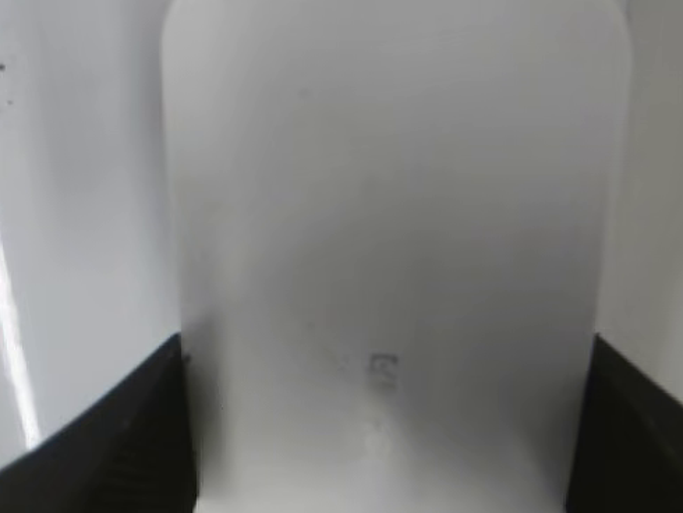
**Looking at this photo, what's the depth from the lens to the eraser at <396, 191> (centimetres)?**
About 9.1 cm.

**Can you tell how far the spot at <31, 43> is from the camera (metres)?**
It's roughly 0.134 m from the lens.

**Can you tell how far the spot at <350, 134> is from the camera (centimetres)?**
Around 8.9 cm.

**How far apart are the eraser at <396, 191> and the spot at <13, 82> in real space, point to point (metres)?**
Roughly 0.088 m.

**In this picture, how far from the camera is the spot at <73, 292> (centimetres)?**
Approximately 15.5 cm.

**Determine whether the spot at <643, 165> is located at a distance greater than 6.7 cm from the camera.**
Yes

